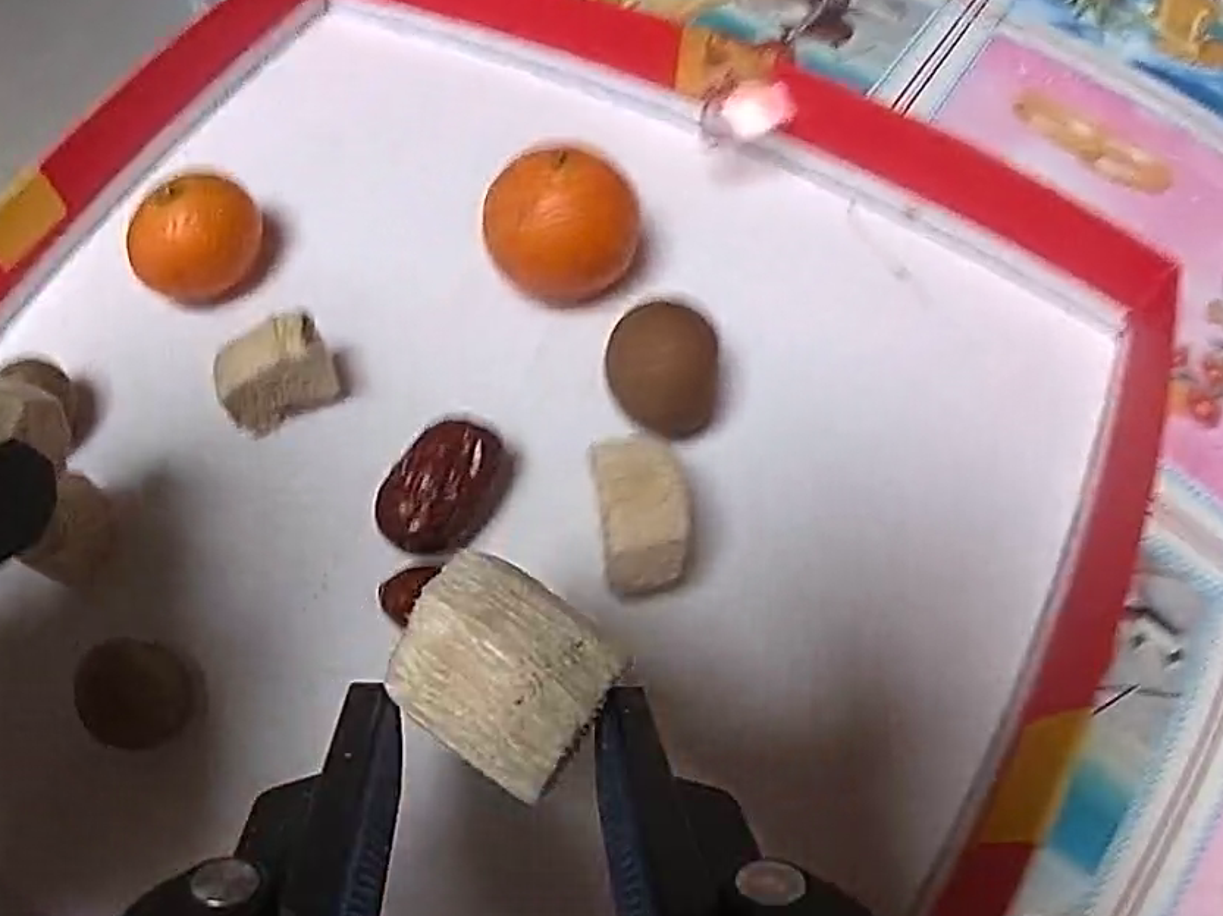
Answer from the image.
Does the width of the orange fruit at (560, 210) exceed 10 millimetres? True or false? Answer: true
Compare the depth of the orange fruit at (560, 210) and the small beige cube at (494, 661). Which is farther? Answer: the orange fruit
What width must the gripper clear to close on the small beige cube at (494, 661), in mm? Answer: about 26 millimetres
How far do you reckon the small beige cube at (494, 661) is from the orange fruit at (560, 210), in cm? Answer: about 10.0 centimetres
